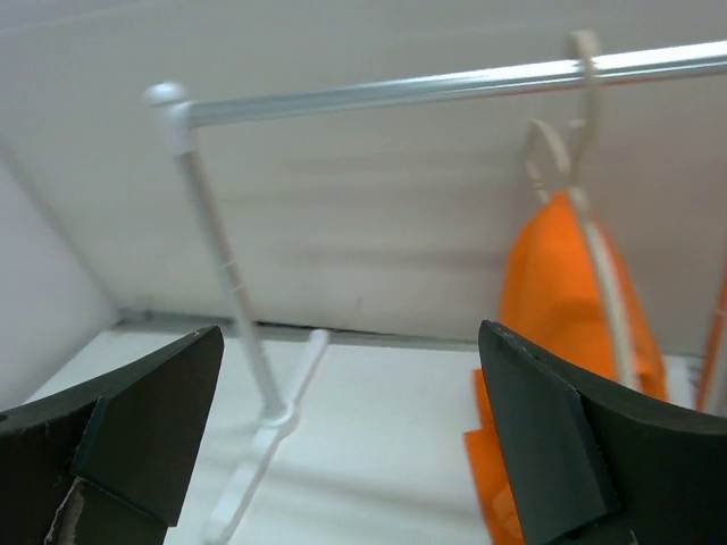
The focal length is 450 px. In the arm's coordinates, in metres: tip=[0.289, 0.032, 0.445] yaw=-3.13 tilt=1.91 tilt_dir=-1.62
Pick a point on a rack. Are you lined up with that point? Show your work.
Rack: pixel (702, 59)
Going straight down, the gripper lands: below the image
Error right in the image ≈ 0.225 m
Error up in the image ≈ 0.187 m
Image right, in the arm's axes = (cos(yaw), sin(yaw)) = (cos(-3.13), sin(-3.13)) = (-1.000, -0.012)
Image up, in the arm's axes = (-sin(yaw), cos(yaw)) = (0.012, -1.000)
Move = error right * image right + error up * image up = 0.225 * (-1.000, -0.012) + 0.187 * (0.012, -1.000) = (-0.223, -0.190) m
Goal = tip + move = (0.289, 0.032) + (-0.223, -0.190) = (0.066, -0.158) m
Length of the move = sqrt((-0.223)^2 + (-0.190)^2) = 0.293 m
Lined up (within 0.02 m)? 0.293 >= 0.02, so no
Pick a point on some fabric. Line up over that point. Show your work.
Fabric: pixel (551, 305)
Going straight down, the gripper lands: below the image
Error right in the image ≈ 0.140 m
Error up in the image ≈ 0.195 m
Image right, in the arm's axes = (cos(yaw), sin(yaw)) = (cos(-3.13), sin(-3.13)) = (-1.000, -0.012)
Image up, in the arm's axes = (-sin(yaw), cos(yaw)) = (0.012, -1.000)
Move = error right * image right + error up * image up = 0.140 * (-1.000, -0.012) + 0.195 * (0.012, -1.000) = (-0.138, -0.197) m
Goal = tip + move = (0.289, 0.032) + (-0.138, -0.197) = (0.151, -0.165) m
Length of the move = sqrt((-0.138)^2 + (-0.197)^2) = 0.241 m
Lined up already (within 0.02 m)? 0.241 >= 0.02, so no
